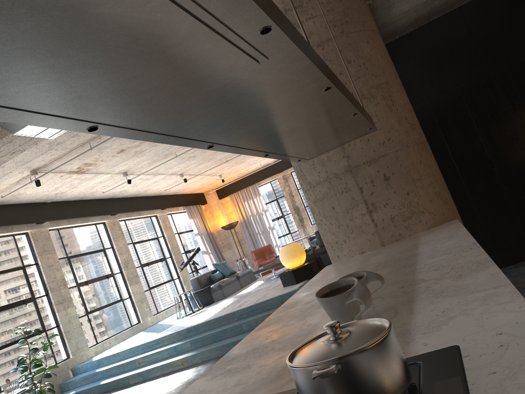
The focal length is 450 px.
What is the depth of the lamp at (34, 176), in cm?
714.0
